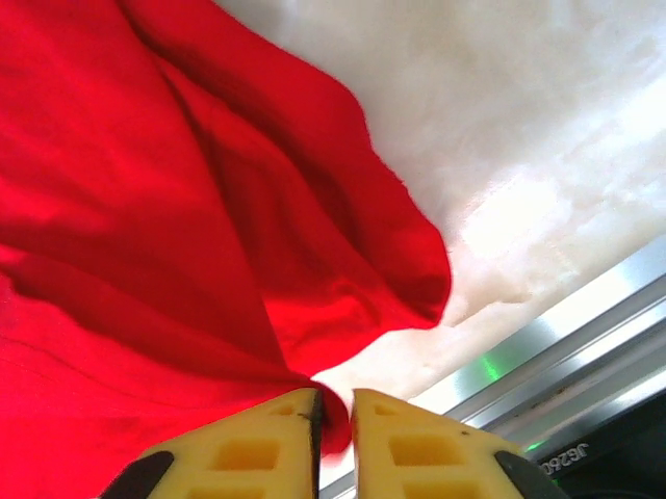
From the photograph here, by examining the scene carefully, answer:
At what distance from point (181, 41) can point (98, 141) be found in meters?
0.041

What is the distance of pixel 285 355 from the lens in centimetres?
14.9

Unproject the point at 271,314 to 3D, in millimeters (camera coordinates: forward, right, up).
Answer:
(139, -21, -20)

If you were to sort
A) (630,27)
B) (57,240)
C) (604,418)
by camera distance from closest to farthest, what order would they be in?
(630,27), (57,240), (604,418)

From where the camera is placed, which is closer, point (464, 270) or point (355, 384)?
point (464, 270)

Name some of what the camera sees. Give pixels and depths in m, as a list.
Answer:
- red cloth [156,208]: 0.129 m

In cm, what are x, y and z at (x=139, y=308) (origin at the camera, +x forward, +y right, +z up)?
(13.3, -6.3, -1.8)

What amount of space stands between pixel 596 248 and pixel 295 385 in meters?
0.109

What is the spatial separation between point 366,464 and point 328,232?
76mm

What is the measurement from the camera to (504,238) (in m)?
0.140

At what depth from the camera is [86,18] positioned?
11.8 centimetres

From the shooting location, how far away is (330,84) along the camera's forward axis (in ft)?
0.395

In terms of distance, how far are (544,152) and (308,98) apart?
76 mm

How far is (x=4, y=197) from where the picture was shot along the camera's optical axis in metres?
0.135

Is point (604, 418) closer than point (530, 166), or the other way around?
point (530, 166)

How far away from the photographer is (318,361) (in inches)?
5.89

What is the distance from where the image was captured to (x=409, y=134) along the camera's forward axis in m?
0.132

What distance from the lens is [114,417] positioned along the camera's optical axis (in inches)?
6.49
